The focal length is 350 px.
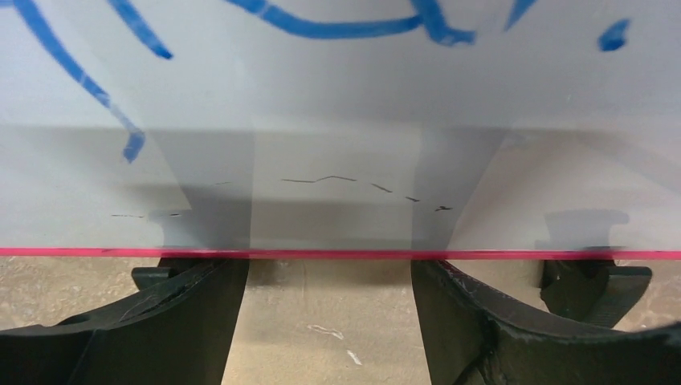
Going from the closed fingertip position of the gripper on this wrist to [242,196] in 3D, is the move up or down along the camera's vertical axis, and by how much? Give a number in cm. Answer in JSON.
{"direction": "up", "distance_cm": 2.5}

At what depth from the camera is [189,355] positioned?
93 mm

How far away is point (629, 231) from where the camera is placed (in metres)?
0.100

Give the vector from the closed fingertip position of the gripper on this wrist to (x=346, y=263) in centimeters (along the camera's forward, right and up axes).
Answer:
(0.5, 0.8, -0.5)

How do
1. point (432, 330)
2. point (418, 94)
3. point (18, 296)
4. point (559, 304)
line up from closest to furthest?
point (418, 94) → point (432, 330) → point (559, 304) → point (18, 296)

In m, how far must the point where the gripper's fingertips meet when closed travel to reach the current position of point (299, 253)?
0.036

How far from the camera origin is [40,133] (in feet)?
0.240

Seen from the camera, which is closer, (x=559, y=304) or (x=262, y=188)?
(x=262, y=188)

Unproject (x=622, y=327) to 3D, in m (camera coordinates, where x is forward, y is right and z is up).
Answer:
(0.159, 0.129, -0.062)

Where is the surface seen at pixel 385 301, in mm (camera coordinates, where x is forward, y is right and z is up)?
(157, 18, -48)

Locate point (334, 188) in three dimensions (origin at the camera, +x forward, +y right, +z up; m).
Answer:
(0.086, -0.003, 0.002)

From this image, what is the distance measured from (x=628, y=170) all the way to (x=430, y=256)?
0.190 ft

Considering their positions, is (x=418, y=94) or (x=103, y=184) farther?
(x=103, y=184)

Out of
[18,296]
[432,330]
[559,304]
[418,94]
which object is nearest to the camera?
[418,94]

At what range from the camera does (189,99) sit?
0.066m

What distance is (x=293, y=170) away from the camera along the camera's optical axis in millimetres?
81

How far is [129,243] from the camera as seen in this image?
0.110 meters

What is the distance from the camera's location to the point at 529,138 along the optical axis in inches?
2.84

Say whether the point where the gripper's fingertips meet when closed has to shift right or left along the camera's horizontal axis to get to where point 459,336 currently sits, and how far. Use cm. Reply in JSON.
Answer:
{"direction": "right", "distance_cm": 3.7}

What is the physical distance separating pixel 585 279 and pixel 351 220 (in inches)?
3.48

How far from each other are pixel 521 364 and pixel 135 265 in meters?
0.156

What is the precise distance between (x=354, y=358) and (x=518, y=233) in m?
0.101

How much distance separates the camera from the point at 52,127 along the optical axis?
72 millimetres

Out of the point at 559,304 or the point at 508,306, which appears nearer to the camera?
the point at 508,306

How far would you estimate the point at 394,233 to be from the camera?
10.3 centimetres

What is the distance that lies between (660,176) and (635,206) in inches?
0.49

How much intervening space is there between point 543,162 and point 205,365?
10.9cm
